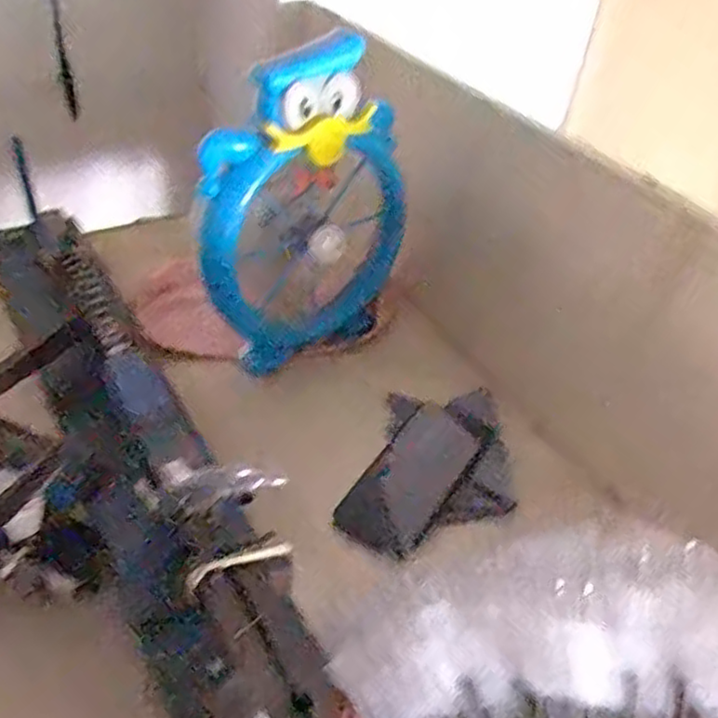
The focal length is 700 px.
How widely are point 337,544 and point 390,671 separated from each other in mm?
181

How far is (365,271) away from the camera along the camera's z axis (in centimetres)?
75.7

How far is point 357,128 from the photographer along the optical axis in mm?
642

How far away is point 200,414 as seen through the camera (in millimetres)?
748

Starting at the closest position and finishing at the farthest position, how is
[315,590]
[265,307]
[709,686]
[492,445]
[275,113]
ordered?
[709,686] < [315,590] < [275,113] < [492,445] < [265,307]

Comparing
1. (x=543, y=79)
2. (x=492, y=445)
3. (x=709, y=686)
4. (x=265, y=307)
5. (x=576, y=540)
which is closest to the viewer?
(x=709, y=686)

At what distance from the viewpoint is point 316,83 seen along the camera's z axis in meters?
0.594

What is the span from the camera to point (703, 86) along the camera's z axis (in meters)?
2.265

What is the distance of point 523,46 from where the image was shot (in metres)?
1.408

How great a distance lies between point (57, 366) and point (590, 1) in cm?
131.3

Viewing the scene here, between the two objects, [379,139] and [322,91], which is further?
[379,139]

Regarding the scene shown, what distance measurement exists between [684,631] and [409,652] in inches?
5.83

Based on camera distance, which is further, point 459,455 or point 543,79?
point 543,79

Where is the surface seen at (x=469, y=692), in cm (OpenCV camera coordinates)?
(6.2, 18.8, 39.1)

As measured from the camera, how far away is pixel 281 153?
596 mm

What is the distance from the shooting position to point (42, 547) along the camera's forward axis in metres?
0.505

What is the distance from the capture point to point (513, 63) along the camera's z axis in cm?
142.0

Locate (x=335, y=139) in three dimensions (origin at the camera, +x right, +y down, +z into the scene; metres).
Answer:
(-0.021, -0.196, 0.623)

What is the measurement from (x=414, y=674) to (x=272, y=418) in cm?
40.7

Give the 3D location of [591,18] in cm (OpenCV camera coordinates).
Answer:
(48.5, -71.3, 145.5)

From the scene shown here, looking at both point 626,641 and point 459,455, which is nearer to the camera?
point 626,641

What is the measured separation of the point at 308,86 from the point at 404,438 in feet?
1.063

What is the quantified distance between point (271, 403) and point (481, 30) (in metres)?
0.921
